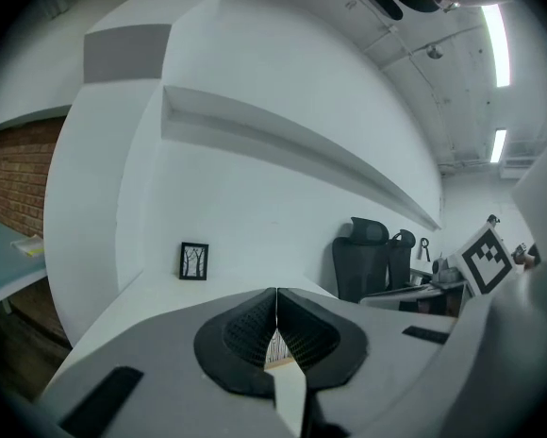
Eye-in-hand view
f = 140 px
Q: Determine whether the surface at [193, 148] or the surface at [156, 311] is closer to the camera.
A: The surface at [156, 311], by the look of it.
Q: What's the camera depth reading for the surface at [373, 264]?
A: Estimated at 813 millimetres.
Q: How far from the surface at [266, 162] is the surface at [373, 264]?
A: Roughly 924 millimetres in a straight line.
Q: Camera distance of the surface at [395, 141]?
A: That's 936 millimetres.
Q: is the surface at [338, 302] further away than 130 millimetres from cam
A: No
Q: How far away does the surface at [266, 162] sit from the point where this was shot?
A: Its depth is about 648 millimetres.
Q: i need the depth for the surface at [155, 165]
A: About 460 millimetres.
